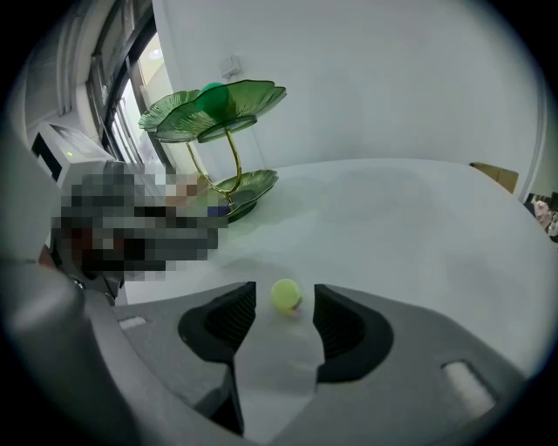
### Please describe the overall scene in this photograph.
A gripper with dark, ridged fingertips extends over a pale surface towards a small, round, yellow-green object. To the left stands a tiered green stand with leaf-like dishes and gold-coloured supports, partly beside a pixelated area. A plain, light wall fills the background, with windows on the left.

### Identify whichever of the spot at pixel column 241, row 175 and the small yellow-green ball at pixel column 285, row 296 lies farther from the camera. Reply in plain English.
The spot at pixel column 241, row 175 is more distant.

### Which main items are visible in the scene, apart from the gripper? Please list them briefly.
Tiered green stand, small yellow-green round object, pale table, windows

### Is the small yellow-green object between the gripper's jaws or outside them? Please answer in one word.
Between

